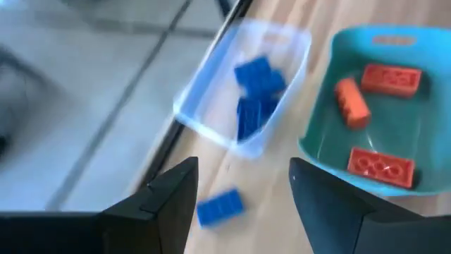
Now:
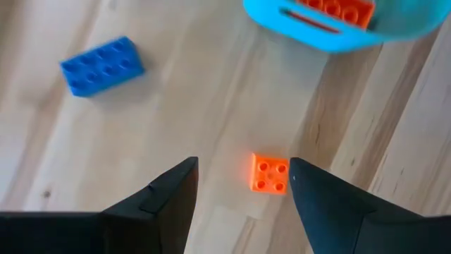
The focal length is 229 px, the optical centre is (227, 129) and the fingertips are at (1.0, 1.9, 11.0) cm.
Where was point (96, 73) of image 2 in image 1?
[216, 212]
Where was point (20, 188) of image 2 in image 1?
out of view
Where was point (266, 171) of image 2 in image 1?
out of view
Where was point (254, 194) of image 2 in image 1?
out of view
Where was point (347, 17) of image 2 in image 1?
[393, 172]
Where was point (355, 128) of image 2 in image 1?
out of view
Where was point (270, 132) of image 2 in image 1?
out of view
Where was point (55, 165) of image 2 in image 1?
out of view
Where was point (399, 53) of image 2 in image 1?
out of view
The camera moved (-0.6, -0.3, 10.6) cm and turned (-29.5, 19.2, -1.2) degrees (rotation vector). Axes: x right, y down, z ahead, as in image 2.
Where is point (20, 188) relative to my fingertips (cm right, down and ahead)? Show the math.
Same point in image 1: out of view, so can't triangulate
Depth by eye ≈ 22.3 cm
Right of the camera ≈ -20.5 cm
Down from the camera ≈ 5.8 cm
From the fingertips = (right, down, depth) - fingertips = (-20.5, 5.8, 22.3) - (1.0, 1.9, 11.0) = (-21.5, 3.9, 11.3) cm
Between the fingers? no
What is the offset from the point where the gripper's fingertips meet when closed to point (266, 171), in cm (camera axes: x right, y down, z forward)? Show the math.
Same point in image 1: out of view, so can't triangulate
Depth by eye ≈ 20.2 cm
Right of the camera = (x - centre x) × depth / focal length = (266 - 227) × 20.2 / 229 = 3.4 cm
Down from the camera = (y - centre y) × depth / focal length = (171 - 129) × 20.2 / 229 = 3.7 cm
From the fingertips = (right, down, depth) - fingertips = (3.4, 3.7, 20.2) - (1.0, 1.9, 11.0) = (2.4, 1.8, 9.2) cm
Between the fingers? no
